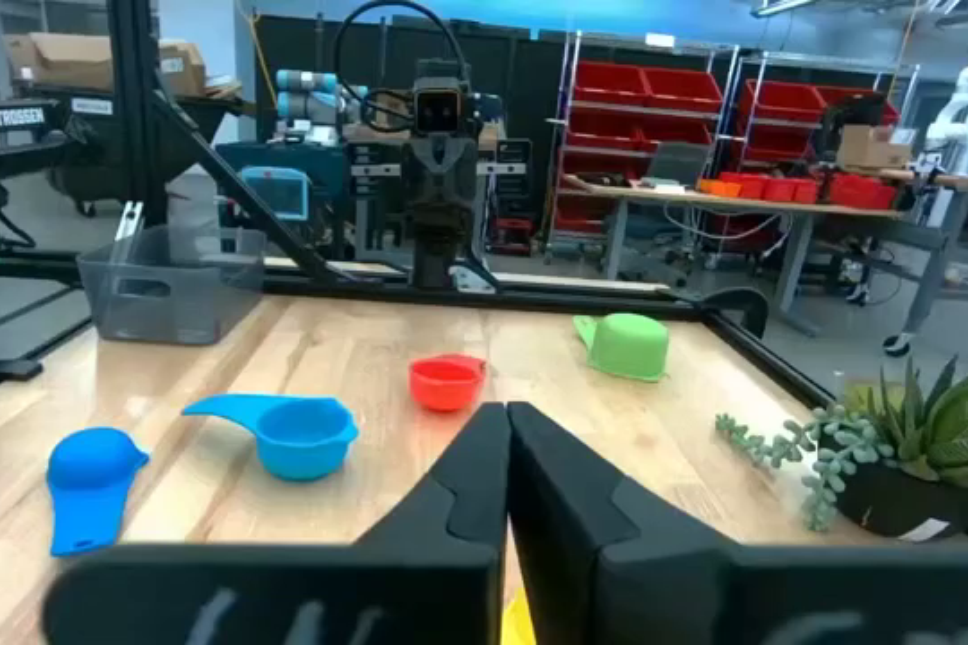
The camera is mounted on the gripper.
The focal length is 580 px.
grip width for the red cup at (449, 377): 2.3 inches
